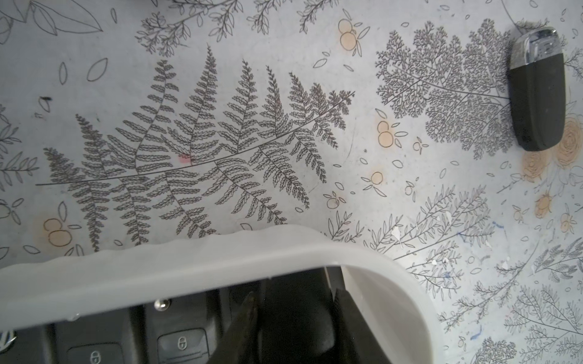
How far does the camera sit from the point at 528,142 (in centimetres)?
15.2

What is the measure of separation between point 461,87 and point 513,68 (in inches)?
1.67

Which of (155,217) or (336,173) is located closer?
(155,217)

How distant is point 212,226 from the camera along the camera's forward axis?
11.5cm

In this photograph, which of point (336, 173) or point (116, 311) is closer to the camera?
point (116, 311)

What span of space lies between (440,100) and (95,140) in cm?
20.2

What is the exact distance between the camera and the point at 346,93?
125 mm

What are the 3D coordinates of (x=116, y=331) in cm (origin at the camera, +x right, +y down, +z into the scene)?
(-7.7, 6.1, 9.1)

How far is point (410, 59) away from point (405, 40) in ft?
0.04

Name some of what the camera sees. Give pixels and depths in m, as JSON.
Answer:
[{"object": "black car key", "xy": [296, 323], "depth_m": 0.072}]

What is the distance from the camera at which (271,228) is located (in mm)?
122

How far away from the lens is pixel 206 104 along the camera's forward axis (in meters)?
0.11

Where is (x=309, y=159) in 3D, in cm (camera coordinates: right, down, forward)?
(1.1, -1.3, 12.4)

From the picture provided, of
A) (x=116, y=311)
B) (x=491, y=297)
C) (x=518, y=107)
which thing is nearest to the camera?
(x=116, y=311)

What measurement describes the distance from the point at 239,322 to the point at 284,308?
0.02 meters

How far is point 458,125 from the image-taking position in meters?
0.15

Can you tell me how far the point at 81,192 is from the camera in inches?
3.94

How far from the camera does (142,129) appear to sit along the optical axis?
0.339ft
